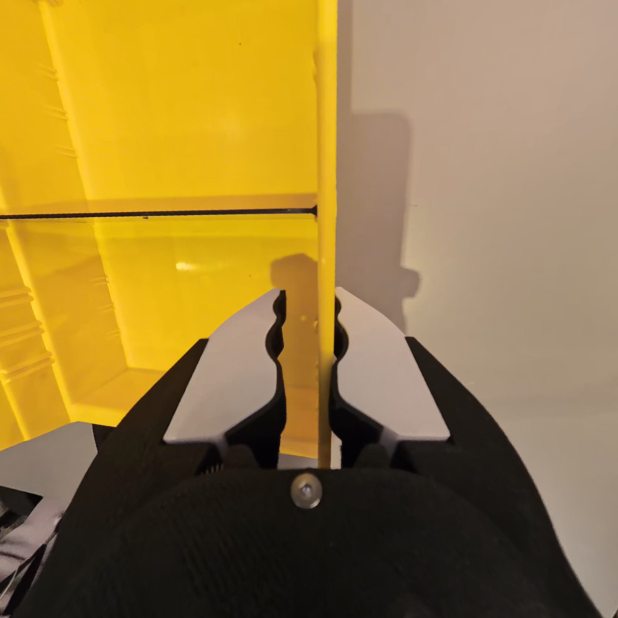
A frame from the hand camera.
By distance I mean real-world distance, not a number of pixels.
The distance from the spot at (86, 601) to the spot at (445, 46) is 22.8 centimeters.
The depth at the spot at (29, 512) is 57.9 centimeters.
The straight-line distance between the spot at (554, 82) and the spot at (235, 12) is 17.2 centimeters.
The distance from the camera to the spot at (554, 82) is 13.1 centimeters.
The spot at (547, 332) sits 16.7 centimeters from the camera.
